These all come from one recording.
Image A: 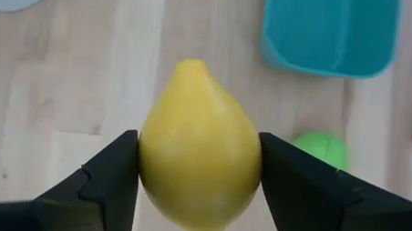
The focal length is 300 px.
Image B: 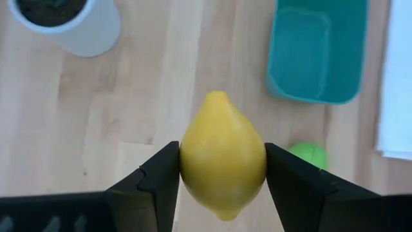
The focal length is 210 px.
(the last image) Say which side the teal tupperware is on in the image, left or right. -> Right.
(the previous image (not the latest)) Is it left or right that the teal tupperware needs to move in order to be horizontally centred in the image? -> Left.
